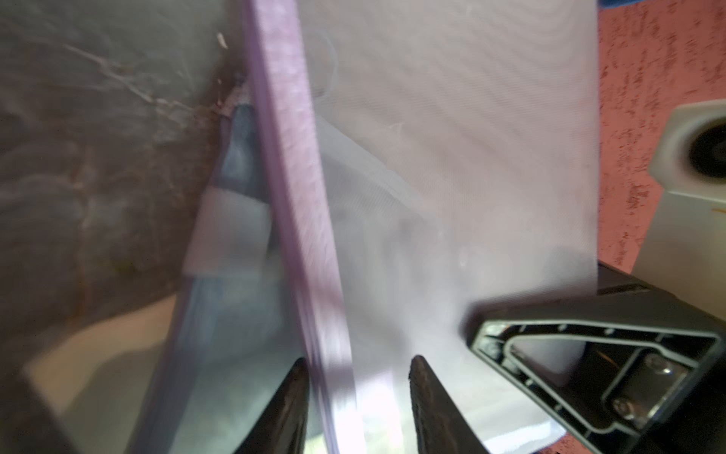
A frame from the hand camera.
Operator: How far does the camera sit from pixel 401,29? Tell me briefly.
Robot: Pixel 401,29 sits about 8.6 cm away.
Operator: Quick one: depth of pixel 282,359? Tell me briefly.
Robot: Close to 10.4 cm.
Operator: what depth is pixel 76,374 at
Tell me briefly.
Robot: The camera is 6.5 cm from pixel 76,374.
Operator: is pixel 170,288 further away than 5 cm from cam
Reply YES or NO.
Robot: YES
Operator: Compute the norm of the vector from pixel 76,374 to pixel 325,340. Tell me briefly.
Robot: It's about 6.5 cm.
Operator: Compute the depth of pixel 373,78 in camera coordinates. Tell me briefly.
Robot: Roughly 8.3 cm from the viewpoint.
